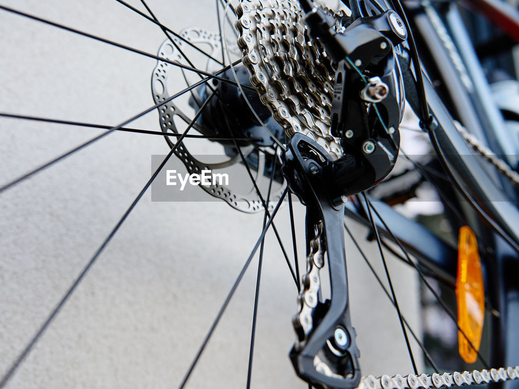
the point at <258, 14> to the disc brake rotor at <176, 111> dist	11.3 centimetres
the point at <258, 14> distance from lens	35.1 centimetres
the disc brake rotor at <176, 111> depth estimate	42.4 centimetres
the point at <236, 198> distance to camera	42.8 centimetres
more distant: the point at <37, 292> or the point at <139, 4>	the point at <139, 4>
